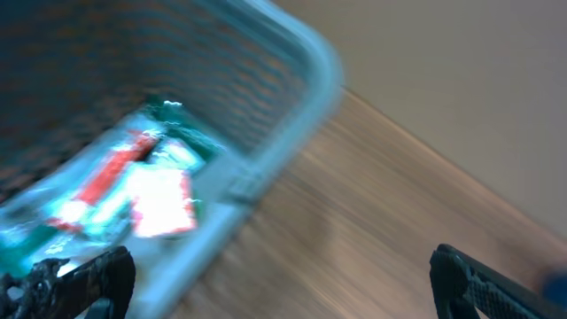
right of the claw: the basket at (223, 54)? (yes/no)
No

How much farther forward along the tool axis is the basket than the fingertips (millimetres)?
296 millimeters

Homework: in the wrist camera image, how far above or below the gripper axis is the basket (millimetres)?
34 millimeters up

